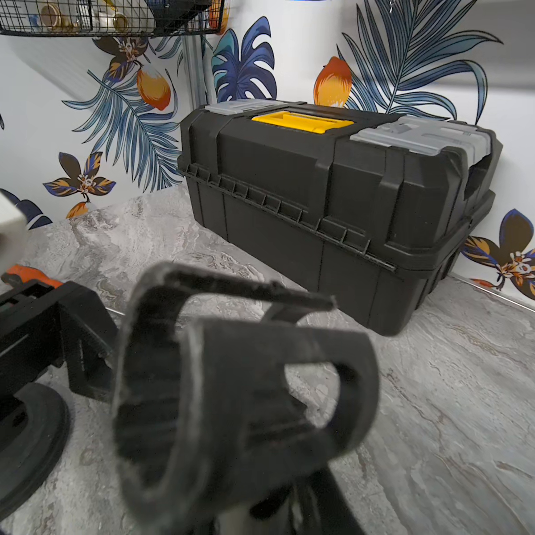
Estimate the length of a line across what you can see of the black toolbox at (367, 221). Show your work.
True size ≈ 40.9 cm
Edges: (190, 199), (468, 234)
Apparent size = sqrt((468 - 190)^2 + (234 - 199)^2) = 280 px
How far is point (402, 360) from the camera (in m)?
0.318
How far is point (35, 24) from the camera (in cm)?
42.9
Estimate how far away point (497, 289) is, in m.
0.425
